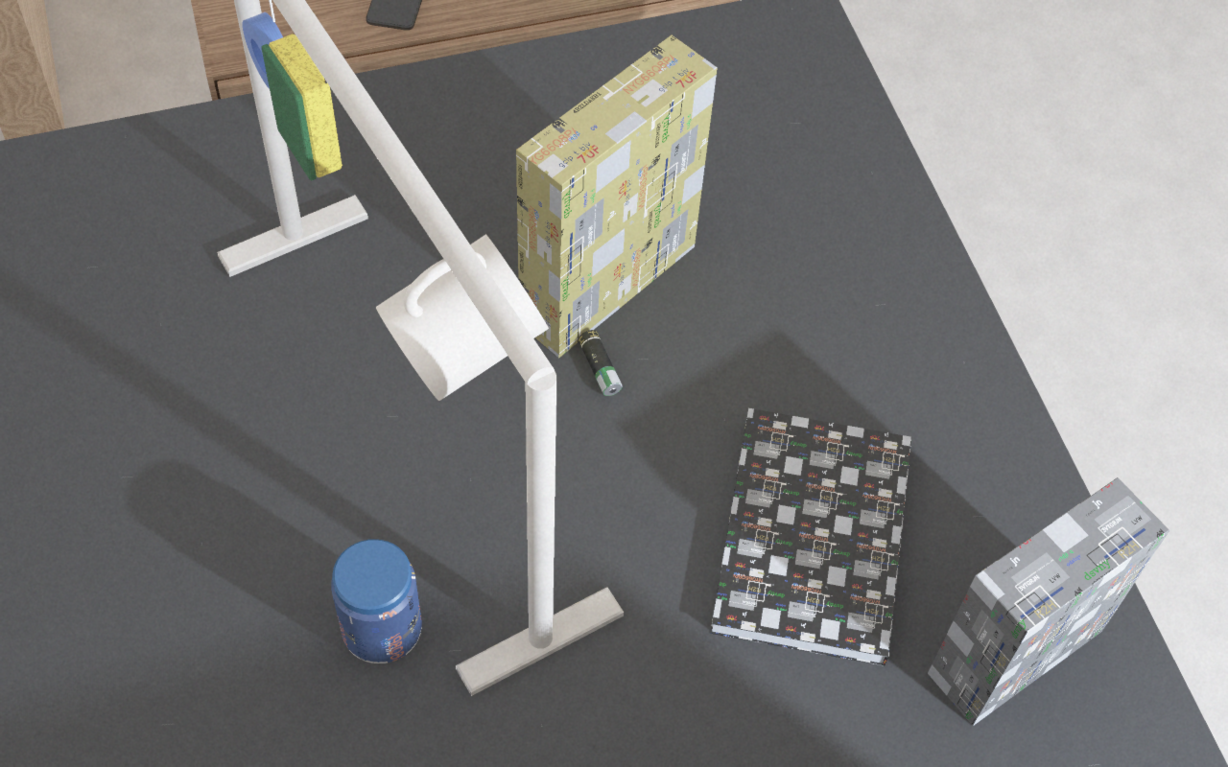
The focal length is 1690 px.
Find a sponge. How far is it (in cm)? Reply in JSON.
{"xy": [302, 106], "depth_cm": 137.2}
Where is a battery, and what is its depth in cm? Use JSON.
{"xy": [600, 362], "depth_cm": 170.2}
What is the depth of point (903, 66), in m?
3.20
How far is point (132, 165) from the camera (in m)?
1.84
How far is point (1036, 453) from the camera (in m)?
1.69
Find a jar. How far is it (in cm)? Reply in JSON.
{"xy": [376, 601], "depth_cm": 144.5}
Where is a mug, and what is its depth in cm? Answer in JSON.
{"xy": [454, 322], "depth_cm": 128.3}
